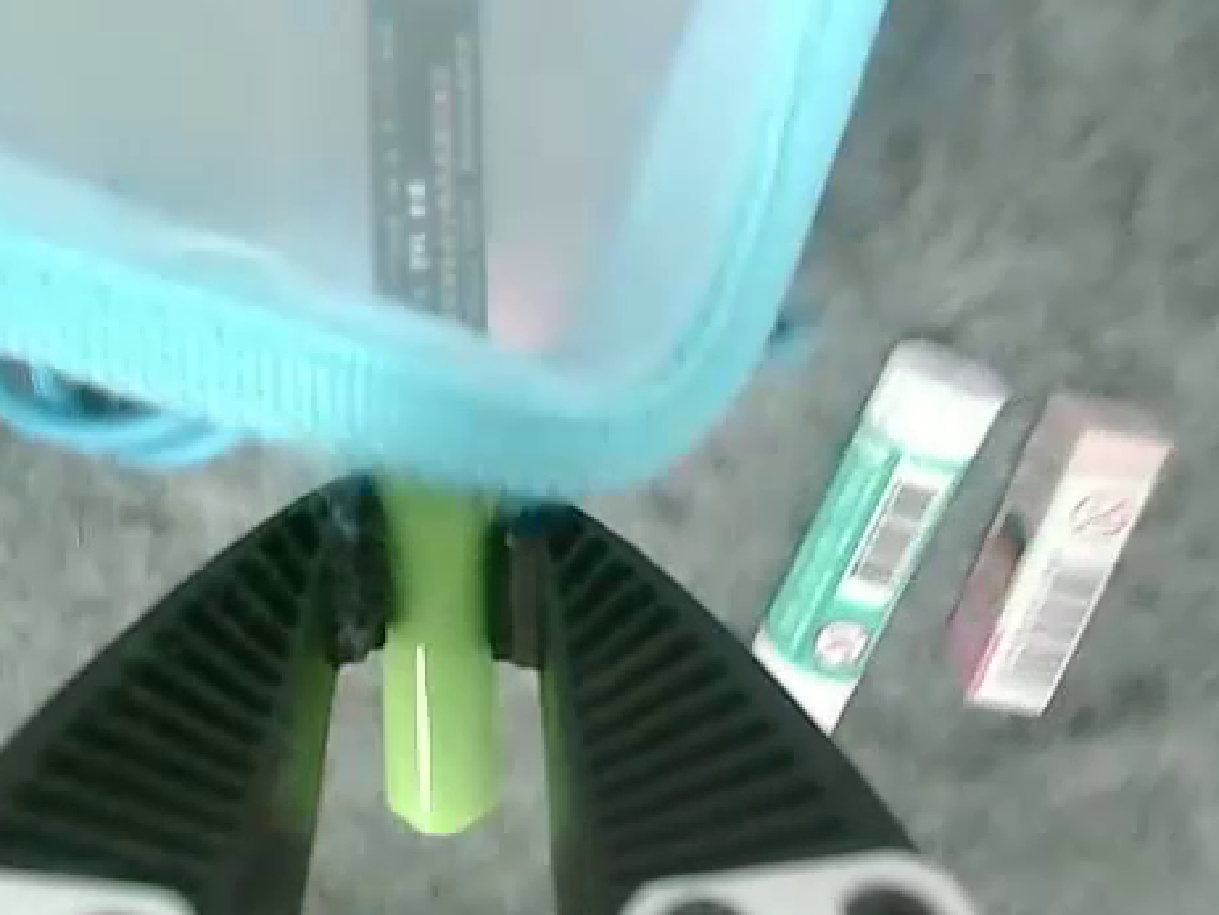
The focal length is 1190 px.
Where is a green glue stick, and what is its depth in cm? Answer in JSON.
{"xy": [930, 412], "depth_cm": 19.5}
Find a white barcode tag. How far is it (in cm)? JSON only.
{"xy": [887, 549], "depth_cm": 20.4}
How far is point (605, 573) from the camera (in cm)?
11.6
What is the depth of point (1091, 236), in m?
0.20
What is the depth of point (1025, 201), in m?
0.20
